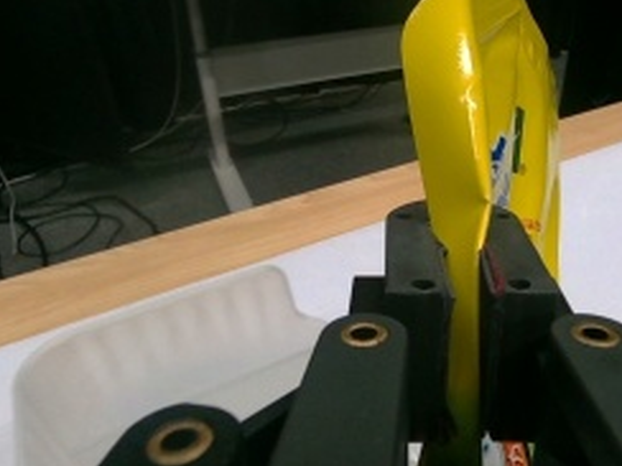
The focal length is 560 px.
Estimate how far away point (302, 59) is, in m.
1.628
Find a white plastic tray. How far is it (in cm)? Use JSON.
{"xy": [159, 370], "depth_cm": 27.7}
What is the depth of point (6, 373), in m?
0.341
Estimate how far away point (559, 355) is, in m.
0.069
